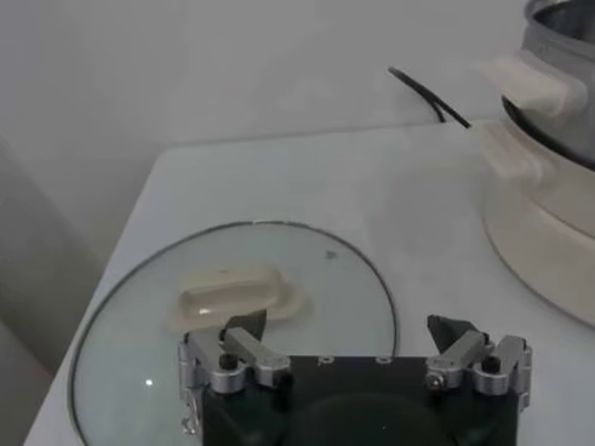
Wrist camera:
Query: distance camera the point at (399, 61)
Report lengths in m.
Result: Roughly 0.570 m from the viewpoint.
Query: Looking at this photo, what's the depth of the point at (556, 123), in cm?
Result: Around 28.1 cm.
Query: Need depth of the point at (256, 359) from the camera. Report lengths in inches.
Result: It's 6.2 in away.
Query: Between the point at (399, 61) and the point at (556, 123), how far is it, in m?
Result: ~0.334 m
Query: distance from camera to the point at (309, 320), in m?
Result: Depth: 0.358 m.
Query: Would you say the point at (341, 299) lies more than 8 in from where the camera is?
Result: yes
